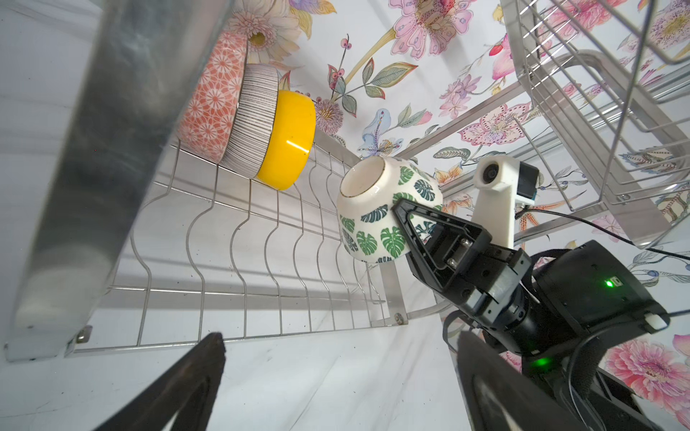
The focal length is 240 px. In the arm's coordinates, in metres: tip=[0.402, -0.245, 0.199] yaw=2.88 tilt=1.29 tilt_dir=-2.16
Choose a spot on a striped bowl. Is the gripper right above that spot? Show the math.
Striped bowl: at (253, 119)
Going straight down, the gripper lands at: (167, 383)
Offset right in the picture: about -0.041 m (measured in the arm's xy plane; from this camera angle, the point appears right of the landing spot)
Offset up in the picture: about 0.173 m
Picture right, in the arm's axes = (cos(yaw), sin(yaw)) = (cos(2.88), sin(2.88)) = (-0.966, 0.259)
Picture up, in the arm's axes = (-sin(yaw), cos(yaw)) = (-0.259, -0.966)
Move = offset right * picture right + offset up * picture up = -0.041 * (-0.966, 0.259) + 0.173 * (-0.259, -0.966) = (-0.005, -0.178) m
Target = tip + move = (0.402, -0.245) + (-0.005, -0.178) = (0.397, -0.423) m
Length of the move = sqrt((-0.005)^2 + (-0.178)^2) = 0.178 m
Lined up (within 0.02 m)? 0.178 >= 0.02, so no
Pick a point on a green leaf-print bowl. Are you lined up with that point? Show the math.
Green leaf-print bowl: at (372, 209)
Going straight down, the gripper lands at: (167, 383)
Offset right in the picture: about 0.065 m
Offset up in the picture: about 0.115 m
Picture right, in the arm's axes = (cos(yaw), sin(yaw)) = (cos(2.88), sin(2.88)) = (-0.966, 0.259)
Picture up, in the arm's axes = (-sin(yaw), cos(yaw)) = (-0.259, -0.966)
Move = offset right * picture right + offset up * picture up = 0.065 * (-0.966, 0.259) + 0.115 * (-0.259, -0.966) = (-0.093, -0.094) m
Target = tip + move = (0.402, -0.245) + (-0.093, -0.094) = (0.309, -0.339) m
Length of the move = sqrt((-0.093)^2 + (-0.094)^2) = 0.132 m
Lined up (within 0.02 m)? 0.132 >= 0.02, so no
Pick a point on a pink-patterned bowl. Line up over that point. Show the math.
Pink-patterned bowl: at (213, 100)
Going straight down, the gripper lands at: (167, 383)
Offset right in the picture: about -0.073 m (measured in the arm's xy plane; from this camera angle, the point appears right of the landing spot)
Offset up in the picture: about 0.162 m
Picture right, in the arm's axes = (cos(yaw), sin(yaw)) = (cos(2.88), sin(2.88)) = (-0.966, 0.259)
Picture up, in the arm's axes = (-sin(yaw), cos(yaw)) = (-0.259, -0.966)
Move = offset right * picture right + offset up * picture up = -0.073 * (-0.966, 0.259) + 0.162 * (-0.259, -0.966) = (0.029, -0.175) m
Target = tip + move = (0.402, -0.245) + (0.029, -0.175) = (0.431, -0.420) m
Length of the move = sqrt(0.029^2 + (-0.175)^2) = 0.177 m
Lined up already (within 0.02 m)? 0.177 >= 0.02, so no
